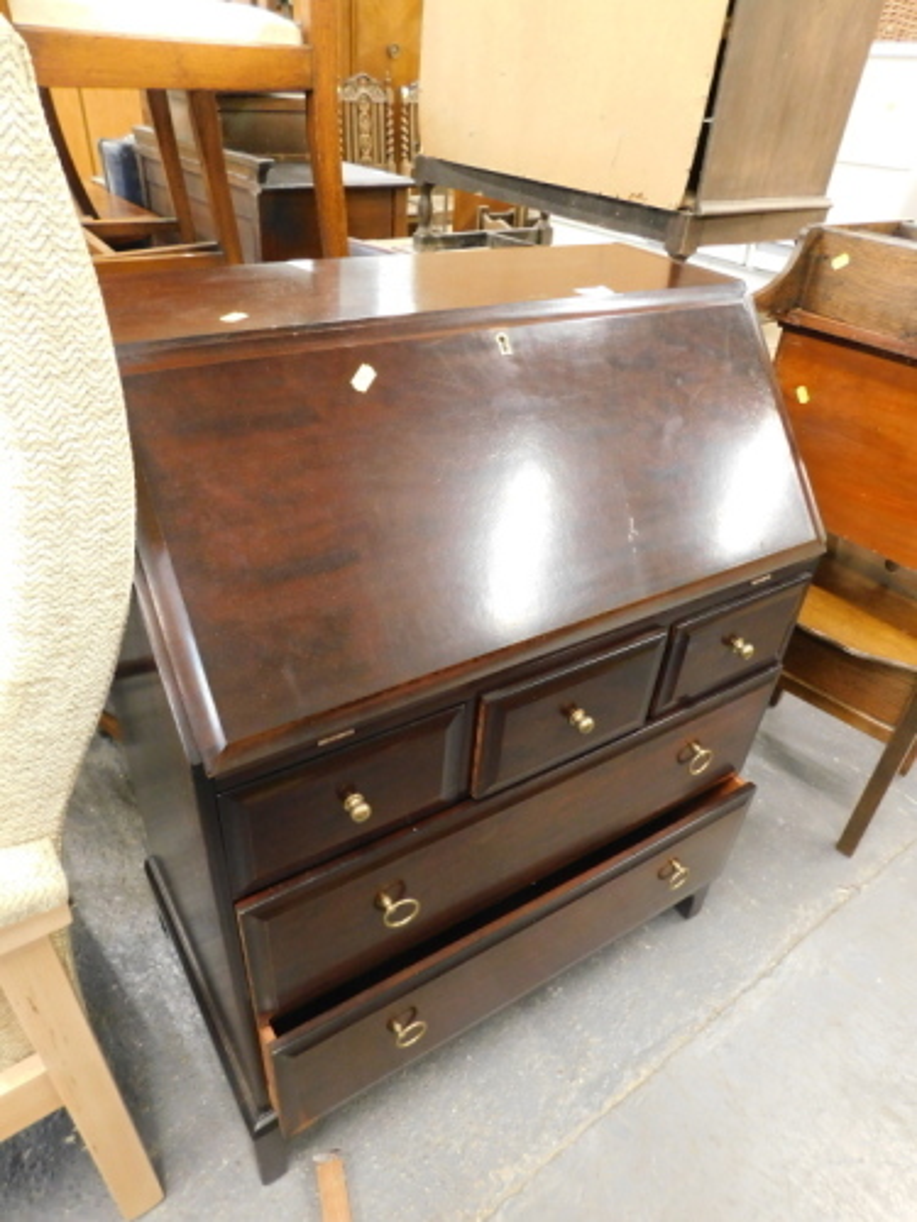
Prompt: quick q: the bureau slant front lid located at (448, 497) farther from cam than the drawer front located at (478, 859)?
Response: Nope

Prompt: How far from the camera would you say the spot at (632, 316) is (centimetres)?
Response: 125.8 centimetres

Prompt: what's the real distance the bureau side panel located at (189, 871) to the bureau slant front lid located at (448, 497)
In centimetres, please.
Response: 55.7 centimetres

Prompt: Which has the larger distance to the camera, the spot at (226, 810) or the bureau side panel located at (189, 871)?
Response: The bureau side panel located at (189, 871)

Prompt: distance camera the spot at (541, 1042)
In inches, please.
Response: 62.0 inches

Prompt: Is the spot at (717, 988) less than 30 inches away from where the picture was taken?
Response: Nope

